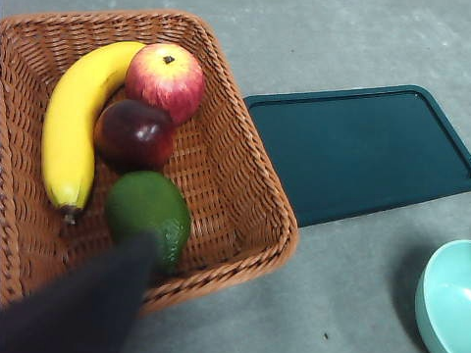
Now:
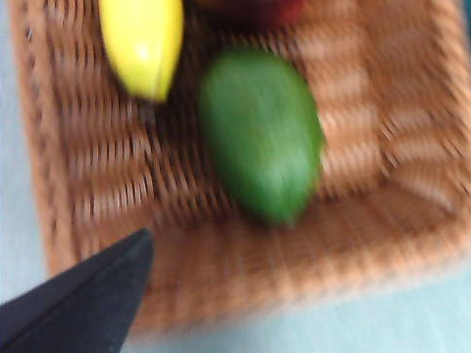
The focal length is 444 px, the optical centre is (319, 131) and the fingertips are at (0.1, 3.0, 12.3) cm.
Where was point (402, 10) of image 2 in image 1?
[230, 147]
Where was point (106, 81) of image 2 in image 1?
[41, 208]
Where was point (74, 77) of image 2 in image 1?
[23, 200]
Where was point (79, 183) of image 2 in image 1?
[24, 257]
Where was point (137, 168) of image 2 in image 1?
[58, 267]
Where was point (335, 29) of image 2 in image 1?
[195, 171]
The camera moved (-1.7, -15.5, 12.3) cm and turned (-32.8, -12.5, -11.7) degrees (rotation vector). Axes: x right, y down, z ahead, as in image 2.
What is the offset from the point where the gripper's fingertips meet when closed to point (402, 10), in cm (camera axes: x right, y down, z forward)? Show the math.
Same point in image 1: (230, 147)
Lens distortion: small
Corrected for the turn = (230, 147) rotated by (32.8, 12.5, 11.7) degrees = (351, -141)
Shift in y = -141 − 10 = -151 px
Pixels from centre = -141 − 131 = -272 px
Depth = (focal length × move down − pixels from centre × move ahead) ÷ shift = (444 × (-15.5) − (-272) × 12.3) ÷ (-151) = (-6882 − (-3345.6)) ÷ (-151) = -3536.4 ÷ (-151) = 23.4 cm
Right of the camera = (x − centre x) × depth ÷ focal length = (402 − 319) × 23.4 ÷ 444 = 4.4 cm
Down from the camera = (y − centre y) × depth ÷ focal length = (10 − 131) × 23.4 ÷ 444 = -6.4 cm
Offset = (right, down, depth) − fingertips = (4.4, -6.4, 23.4) − (0.1, 3.0, 12.3) = (4.3, -9.4, 11.1) cm
Between the fingers? no
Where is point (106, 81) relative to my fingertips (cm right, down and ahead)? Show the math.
Same point in image 1: (41, 208)
Lens distortion: small
Corrected for the turn = (41, 208) rotated by (32.8, 12.5, 11.7) degrees = (159, -101)
Shift in y = -101 − 81 = -182 px
Pixels from centre = -101 − 131 = -232 px
Depth = (focal length × move down − pixels from centre × move ahead) ÷ shift = (444 × (-15.5) − (-232) × 12.3) ÷ (-182) = (-6882 − (-2853.6)) ÷ (-182) = -4028.4 ÷ (-182) = 22.1 cm
Right of the camera = (x − centre x) × depth ÷ focal length = (106 − 319) × 22.1 ÷ 444 = -10.6 cm
Down from the camera = (y − centre y) × depth ÷ focal length = (81 − 131) × 22.1 ÷ 444 = -2.5 cm
Offset = (right, down, depth) − fingertips = (-10.6, -2.5, 22.1) − (0.1, 3.0, 12.3) = (-10.7, -5.5, 9.8) cm
Between the fingers? no
